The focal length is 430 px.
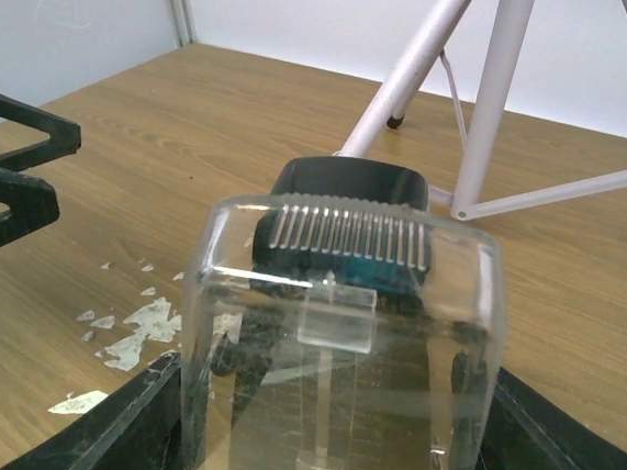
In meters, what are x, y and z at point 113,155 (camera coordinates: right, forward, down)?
(-0.231, 0.497, -0.092)

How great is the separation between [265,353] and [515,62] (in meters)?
0.265

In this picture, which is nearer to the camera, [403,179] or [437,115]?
[403,179]

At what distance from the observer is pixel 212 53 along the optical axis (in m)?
0.743

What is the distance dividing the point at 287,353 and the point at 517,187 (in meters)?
0.427

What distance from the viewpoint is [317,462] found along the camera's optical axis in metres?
0.071

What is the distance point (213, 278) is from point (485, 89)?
264mm

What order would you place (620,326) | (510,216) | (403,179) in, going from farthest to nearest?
(510,216) > (620,326) > (403,179)

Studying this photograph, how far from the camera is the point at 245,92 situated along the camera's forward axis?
0.618 m

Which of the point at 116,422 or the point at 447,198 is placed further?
the point at 447,198

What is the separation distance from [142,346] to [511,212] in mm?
338

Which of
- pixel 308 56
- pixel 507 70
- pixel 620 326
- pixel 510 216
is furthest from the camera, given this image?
pixel 308 56

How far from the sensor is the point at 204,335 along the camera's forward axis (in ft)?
0.221

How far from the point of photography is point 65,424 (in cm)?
26.2

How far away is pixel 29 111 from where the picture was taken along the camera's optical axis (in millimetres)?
228

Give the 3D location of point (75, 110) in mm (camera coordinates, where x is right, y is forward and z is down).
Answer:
(-326, 586, -171)

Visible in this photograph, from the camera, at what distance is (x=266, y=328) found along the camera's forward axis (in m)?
0.066

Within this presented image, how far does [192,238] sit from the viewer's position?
1.265 ft

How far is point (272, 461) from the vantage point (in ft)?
0.236

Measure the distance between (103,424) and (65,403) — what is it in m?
0.255

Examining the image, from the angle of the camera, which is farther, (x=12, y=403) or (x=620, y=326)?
(x=620, y=326)

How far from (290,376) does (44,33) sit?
0.739 meters

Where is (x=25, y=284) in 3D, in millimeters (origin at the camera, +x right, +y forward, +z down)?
(-233, 349, 40)
